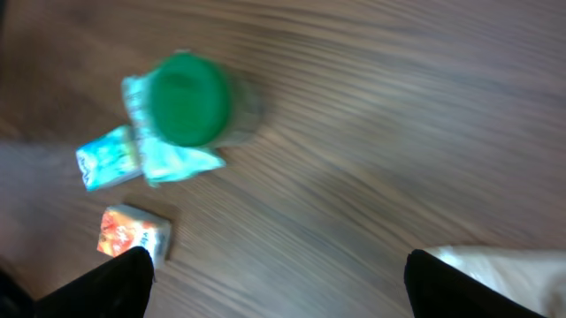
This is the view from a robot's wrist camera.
Estimate how far the green cap at (x=189, y=85) sits to the left or right of the gripper tips. Reply in plain English. 0.063 m left, more or less.
How much reach is still needed along the approach axis to get level with the green cap at (x=189, y=85)? Reply in plain English. 0.125 m more.
Tell me whether the hand should shift up or down, as the wrist camera sees it, to point at the green cap at (x=189, y=85). Reply in plain English. The gripper should go up.
